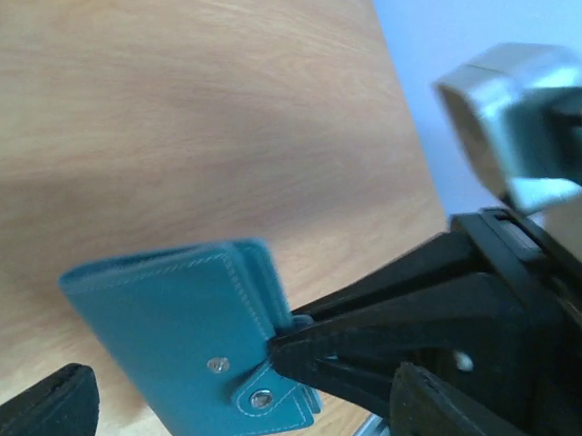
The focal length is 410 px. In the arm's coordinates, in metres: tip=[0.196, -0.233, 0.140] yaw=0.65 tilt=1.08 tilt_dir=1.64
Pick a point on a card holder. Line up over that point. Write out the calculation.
Card holder: pixel (187, 318)
Where the gripper would land: (29, 393)
Gap right in the image ≈ 0.017 m
Gap up in the image ≈ 0.024 m
Image right, in the arm's axes = (cos(yaw), sin(yaw)) = (cos(0.65), sin(0.65)) = (0.796, 0.605)
Image up, in the arm's axes = (-sin(yaw), cos(yaw)) = (-0.605, 0.796)
Move = gap right × image right + gap up × image up = 0.017 × (0.796, 0.605) + 0.024 × (-0.605, 0.796) = (-0.001, 0.029) m
Target = tip + move = (0.196, -0.233) + (-0.001, 0.029) = (0.195, -0.204) m
Length of the move = √((-0.001)² + 0.029²) = 0.029 m
Lined up before the move (within 0.02 m)? 0.029 ≥ 0.02, so no
